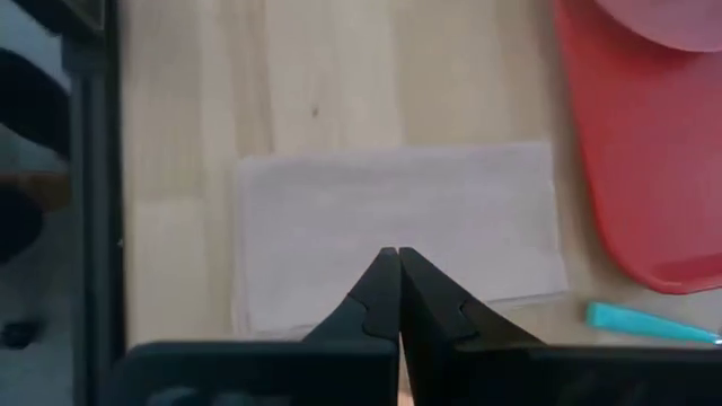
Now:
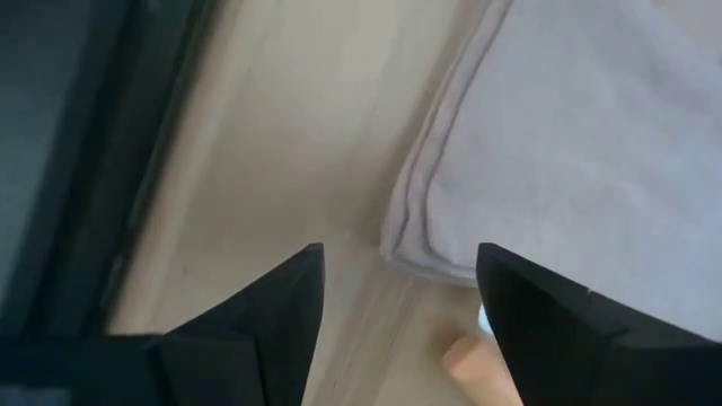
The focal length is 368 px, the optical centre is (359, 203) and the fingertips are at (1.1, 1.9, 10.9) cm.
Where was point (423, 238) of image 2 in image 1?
[248, 327]
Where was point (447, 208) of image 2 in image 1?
[259, 304]
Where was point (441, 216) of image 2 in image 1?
[256, 311]
